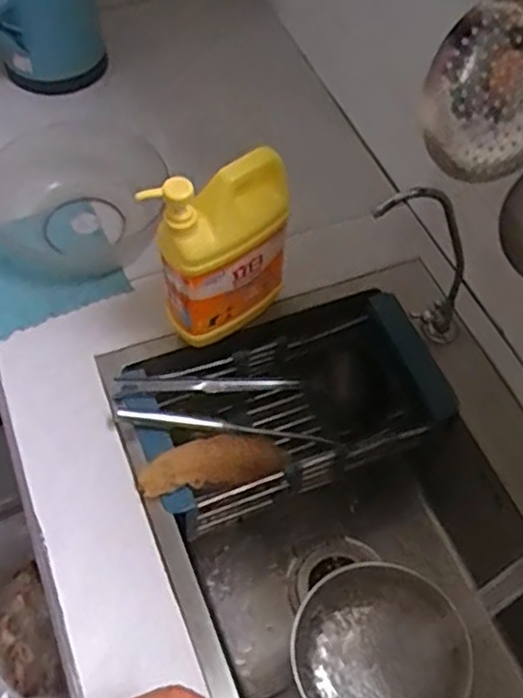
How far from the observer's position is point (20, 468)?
2.404 feet

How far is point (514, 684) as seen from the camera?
30.91 inches

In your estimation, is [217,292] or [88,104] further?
[88,104]

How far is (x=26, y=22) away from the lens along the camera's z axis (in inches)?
39.82

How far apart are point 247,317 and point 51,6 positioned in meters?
0.540

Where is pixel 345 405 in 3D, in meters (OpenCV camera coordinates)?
(0.108, 0.073, 0.882)

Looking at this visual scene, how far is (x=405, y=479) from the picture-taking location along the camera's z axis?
96.1cm

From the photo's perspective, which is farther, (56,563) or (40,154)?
(40,154)

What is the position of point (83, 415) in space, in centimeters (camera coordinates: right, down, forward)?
(-20.3, 7.7, 78.7)

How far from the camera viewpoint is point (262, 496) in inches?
31.73

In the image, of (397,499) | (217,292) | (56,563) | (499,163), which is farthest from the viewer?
(397,499)

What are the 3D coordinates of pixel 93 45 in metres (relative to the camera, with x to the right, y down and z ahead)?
(-0.258, -0.460, 1.119)

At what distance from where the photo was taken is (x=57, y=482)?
2.388 ft

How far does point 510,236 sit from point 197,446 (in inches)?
15.35

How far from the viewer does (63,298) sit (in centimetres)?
89.6

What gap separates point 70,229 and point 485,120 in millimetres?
567

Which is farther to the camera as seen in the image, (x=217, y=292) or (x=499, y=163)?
(x=217, y=292)

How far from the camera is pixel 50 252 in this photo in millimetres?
940

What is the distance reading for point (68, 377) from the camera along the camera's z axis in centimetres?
81.9

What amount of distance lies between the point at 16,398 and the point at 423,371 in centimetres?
48.9

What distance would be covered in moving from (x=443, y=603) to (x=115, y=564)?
13.31 inches

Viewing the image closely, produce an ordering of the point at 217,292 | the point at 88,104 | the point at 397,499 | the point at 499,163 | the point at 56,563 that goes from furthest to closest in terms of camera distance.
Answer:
the point at 88,104, the point at 397,499, the point at 217,292, the point at 56,563, the point at 499,163

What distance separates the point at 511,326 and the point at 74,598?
0.582 m
